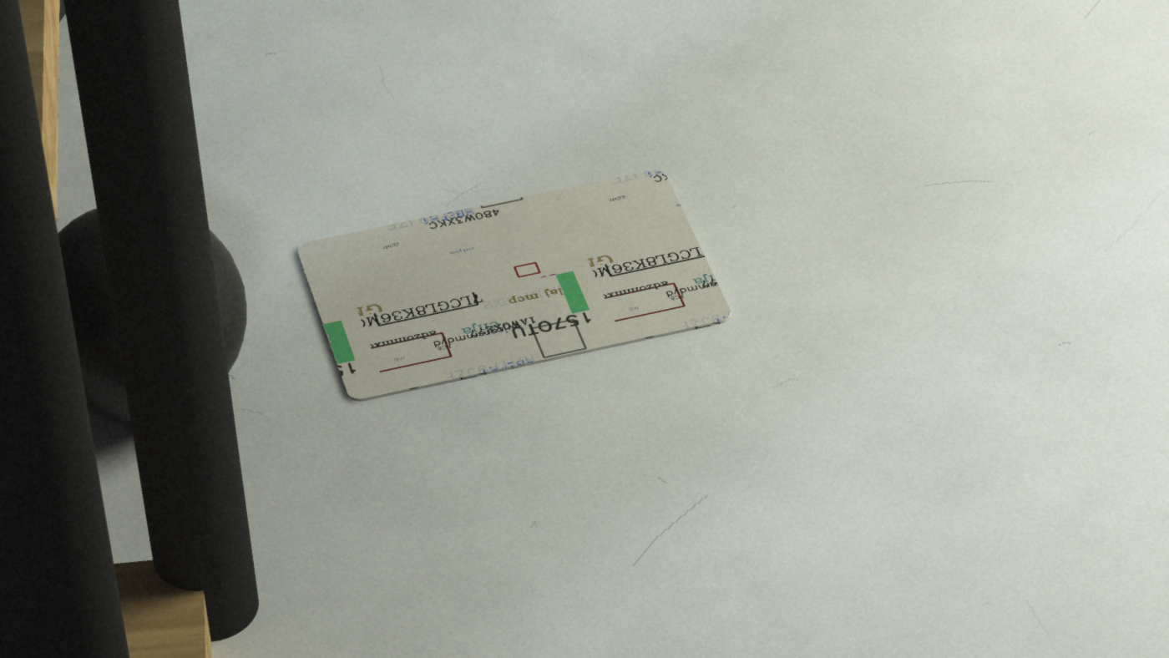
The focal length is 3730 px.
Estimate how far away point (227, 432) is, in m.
0.717
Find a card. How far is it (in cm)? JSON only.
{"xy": [510, 285], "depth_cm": 82.4}
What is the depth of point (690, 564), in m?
0.759
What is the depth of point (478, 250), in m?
0.833
